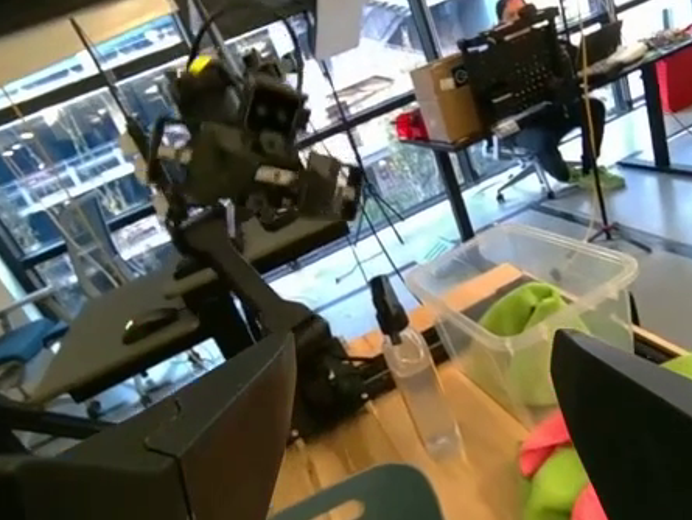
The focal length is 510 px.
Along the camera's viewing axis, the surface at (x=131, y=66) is 3243 mm out.
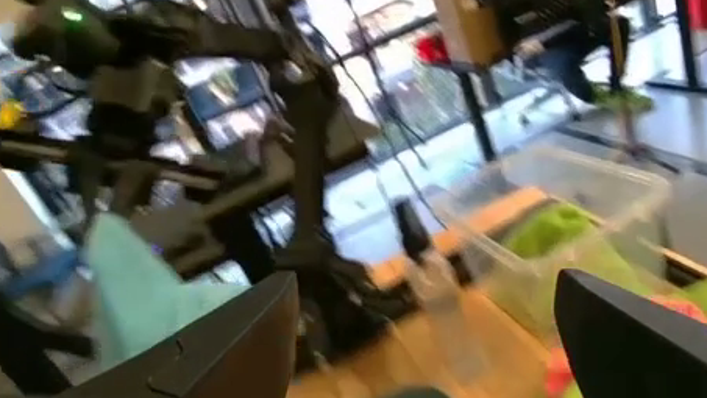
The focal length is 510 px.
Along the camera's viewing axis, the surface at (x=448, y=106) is 3789 mm out.
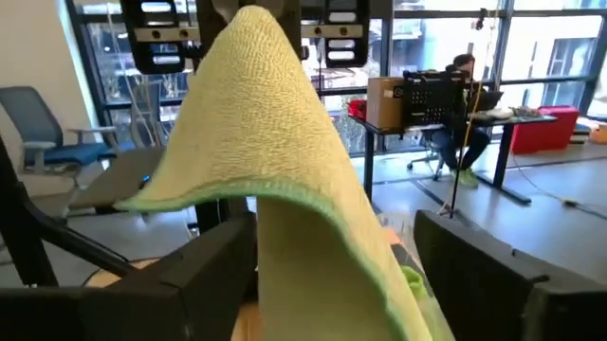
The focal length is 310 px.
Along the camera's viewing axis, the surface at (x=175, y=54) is 248 mm out.
